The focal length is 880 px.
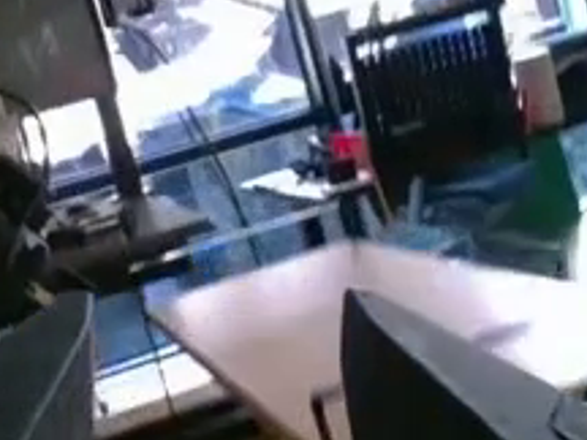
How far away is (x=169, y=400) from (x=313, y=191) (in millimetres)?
1876

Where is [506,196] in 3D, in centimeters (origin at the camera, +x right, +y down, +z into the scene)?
(96.3, -11.3, 432.2)

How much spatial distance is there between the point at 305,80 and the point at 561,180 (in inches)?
51.17

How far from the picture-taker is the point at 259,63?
4.061m

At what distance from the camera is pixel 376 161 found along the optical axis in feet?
8.730

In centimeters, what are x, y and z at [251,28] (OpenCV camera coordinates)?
(-20.1, -87.9, 404.4)

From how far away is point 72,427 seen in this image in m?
0.084

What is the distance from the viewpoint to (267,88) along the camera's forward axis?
407.5cm

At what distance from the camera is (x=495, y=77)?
2769mm

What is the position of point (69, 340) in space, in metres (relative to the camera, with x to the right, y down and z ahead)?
(-0.023, 0.012, 0.087)

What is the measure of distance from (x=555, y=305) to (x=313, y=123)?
3692 millimetres

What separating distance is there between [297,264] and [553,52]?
251.7 cm

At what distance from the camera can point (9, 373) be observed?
0.078 meters

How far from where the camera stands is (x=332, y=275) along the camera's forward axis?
2.285ft

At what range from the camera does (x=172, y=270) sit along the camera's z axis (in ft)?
3.789

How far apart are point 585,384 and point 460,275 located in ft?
0.653

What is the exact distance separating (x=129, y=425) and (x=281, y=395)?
1.391 ft

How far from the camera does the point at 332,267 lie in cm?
71.6
